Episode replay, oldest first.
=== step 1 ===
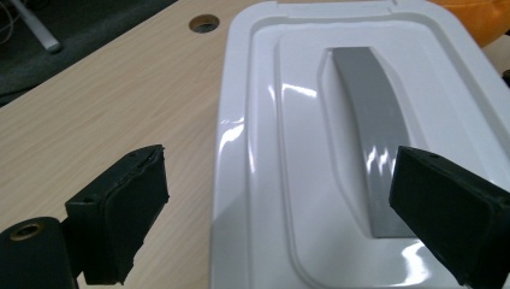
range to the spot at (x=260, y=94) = 16.4 cm.
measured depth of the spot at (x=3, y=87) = 125.9 cm.
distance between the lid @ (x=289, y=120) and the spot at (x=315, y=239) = 6.7 cm.
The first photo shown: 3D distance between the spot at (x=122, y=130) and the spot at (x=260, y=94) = 22.2 cm.
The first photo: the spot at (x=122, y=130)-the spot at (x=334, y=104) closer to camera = The spot at (x=334, y=104).
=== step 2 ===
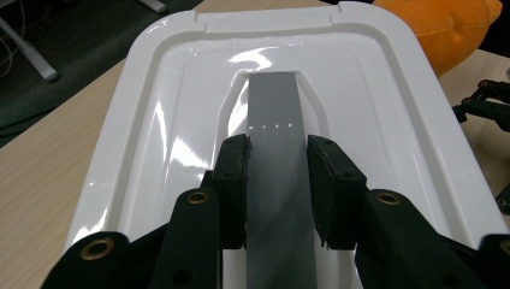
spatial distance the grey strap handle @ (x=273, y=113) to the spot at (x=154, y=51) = 8.6 cm.
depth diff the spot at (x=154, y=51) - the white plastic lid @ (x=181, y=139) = 2.3 cm.
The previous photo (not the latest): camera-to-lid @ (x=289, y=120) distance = 15.3 cm.
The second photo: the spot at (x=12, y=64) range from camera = 152.8 cm.
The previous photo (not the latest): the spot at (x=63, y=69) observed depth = 131.3 cm.
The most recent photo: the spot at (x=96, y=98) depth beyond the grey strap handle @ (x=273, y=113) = 28.3 cm.
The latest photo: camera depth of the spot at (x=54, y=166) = 33.3 cm.
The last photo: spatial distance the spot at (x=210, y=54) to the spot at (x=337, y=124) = 8.8 cm.
